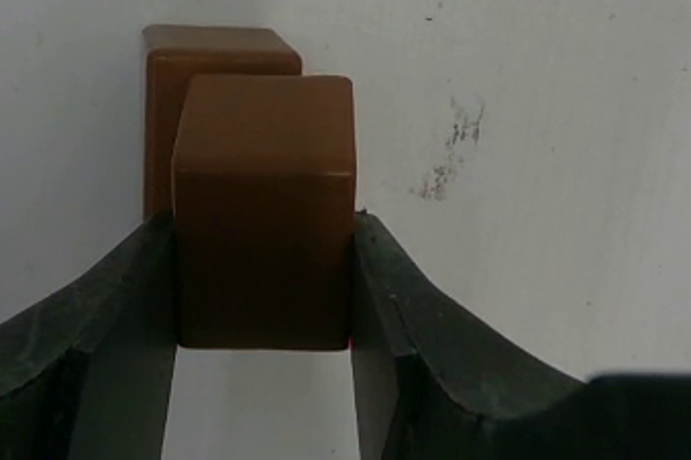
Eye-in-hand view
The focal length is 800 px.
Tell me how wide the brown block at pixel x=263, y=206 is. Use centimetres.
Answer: 2.9cm
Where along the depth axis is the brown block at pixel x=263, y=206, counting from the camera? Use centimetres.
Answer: 12.8cm
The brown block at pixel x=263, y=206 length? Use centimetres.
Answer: 4.8cm
